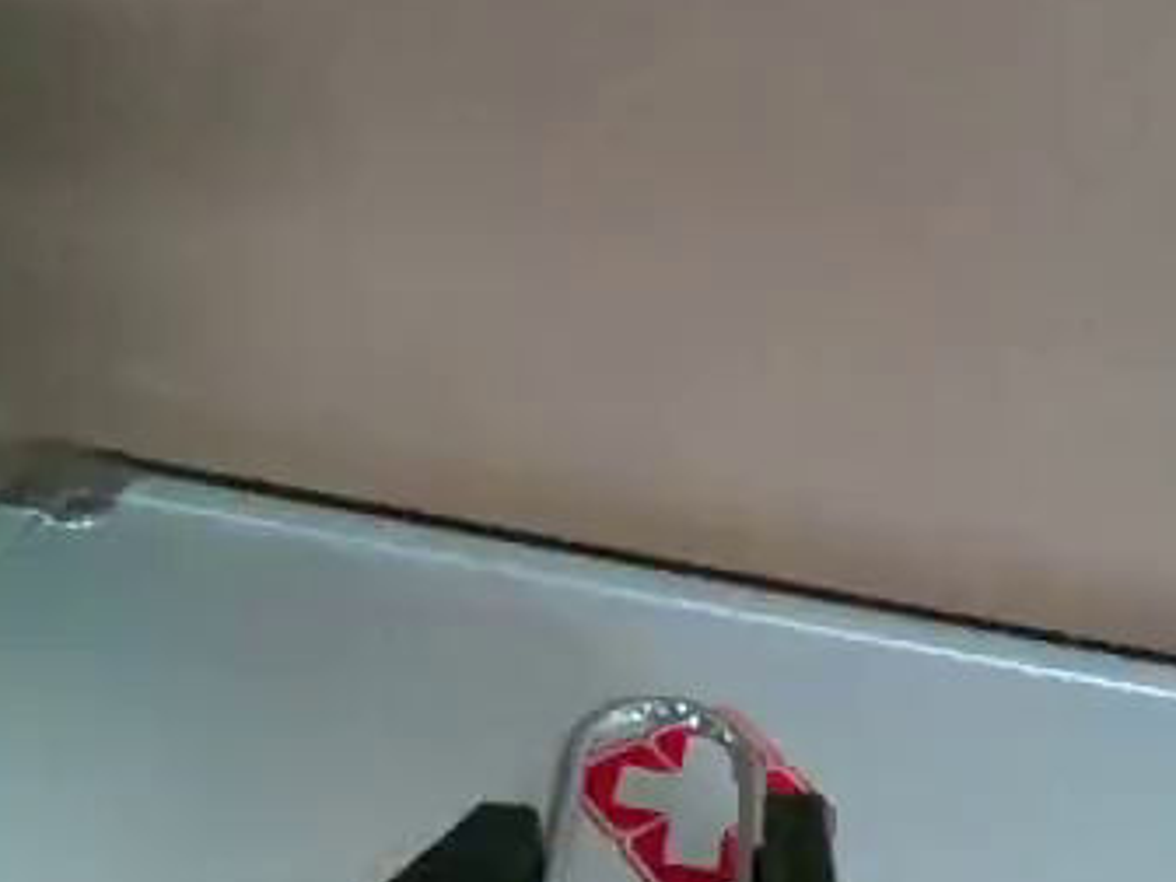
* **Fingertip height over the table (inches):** 3.0
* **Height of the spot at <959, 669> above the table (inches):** 0.7
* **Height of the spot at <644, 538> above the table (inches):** 0.0
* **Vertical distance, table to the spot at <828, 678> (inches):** 1.0
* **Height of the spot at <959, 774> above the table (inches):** 1.6
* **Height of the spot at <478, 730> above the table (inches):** 1.9
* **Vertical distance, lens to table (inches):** 7.3
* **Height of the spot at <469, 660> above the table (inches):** 1.4
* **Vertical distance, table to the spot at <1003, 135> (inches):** 0.0
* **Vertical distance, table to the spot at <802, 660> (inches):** 0.8
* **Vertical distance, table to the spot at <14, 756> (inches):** 2.7
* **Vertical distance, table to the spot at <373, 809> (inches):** 2.6
